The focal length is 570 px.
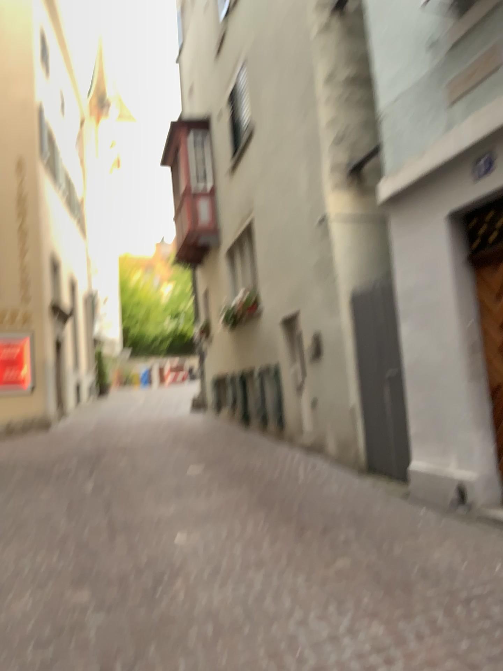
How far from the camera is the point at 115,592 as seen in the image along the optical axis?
3.54 m

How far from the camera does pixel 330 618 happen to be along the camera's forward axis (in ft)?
9.73

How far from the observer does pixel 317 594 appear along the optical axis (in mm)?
3250

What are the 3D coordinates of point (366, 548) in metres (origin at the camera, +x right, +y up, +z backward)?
(0.79, -1.48, -3.91)

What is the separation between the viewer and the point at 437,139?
4.55 m

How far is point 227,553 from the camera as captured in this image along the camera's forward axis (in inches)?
160

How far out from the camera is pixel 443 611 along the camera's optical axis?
116 inches

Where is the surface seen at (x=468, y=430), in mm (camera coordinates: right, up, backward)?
(1701, -756, -4445)

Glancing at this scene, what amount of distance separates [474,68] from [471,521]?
3405 millimetres

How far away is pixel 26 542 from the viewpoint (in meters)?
4.50

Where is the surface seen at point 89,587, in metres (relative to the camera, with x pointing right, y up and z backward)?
(-1.05, -1.63, -3.63)

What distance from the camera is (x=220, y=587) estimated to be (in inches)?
137

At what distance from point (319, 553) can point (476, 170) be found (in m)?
3.03

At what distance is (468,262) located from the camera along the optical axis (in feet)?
14.9
